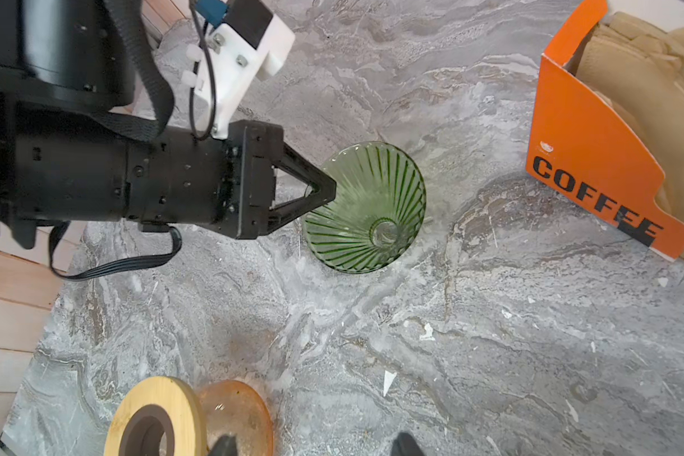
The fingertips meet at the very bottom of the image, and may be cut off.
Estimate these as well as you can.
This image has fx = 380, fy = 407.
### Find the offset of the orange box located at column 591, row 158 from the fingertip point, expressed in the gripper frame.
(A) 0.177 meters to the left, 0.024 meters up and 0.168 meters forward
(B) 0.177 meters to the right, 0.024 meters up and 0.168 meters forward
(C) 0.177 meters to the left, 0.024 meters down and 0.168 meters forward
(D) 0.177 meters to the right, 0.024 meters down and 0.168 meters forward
B

